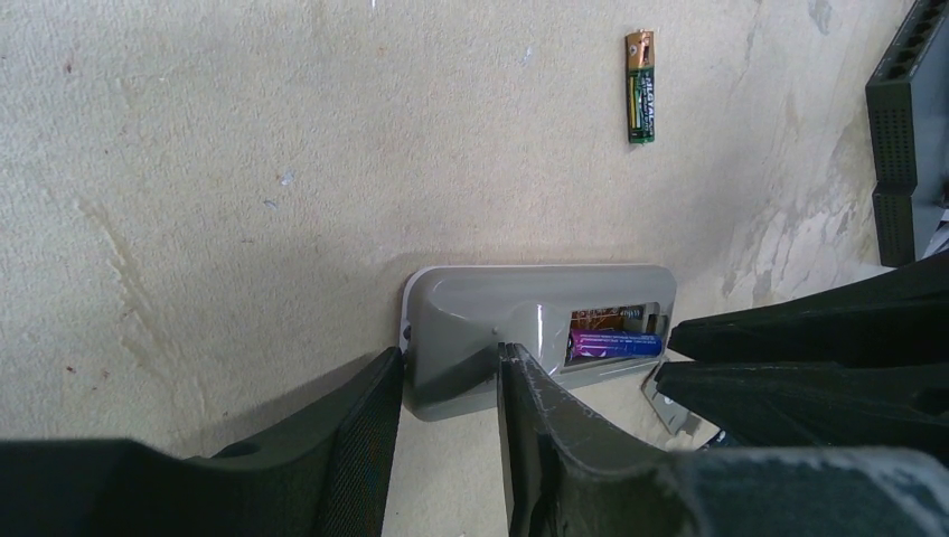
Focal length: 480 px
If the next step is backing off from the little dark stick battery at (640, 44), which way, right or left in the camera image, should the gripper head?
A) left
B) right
A) left
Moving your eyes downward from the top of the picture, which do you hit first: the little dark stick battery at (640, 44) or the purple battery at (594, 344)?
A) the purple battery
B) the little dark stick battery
B) the little dark stick battery
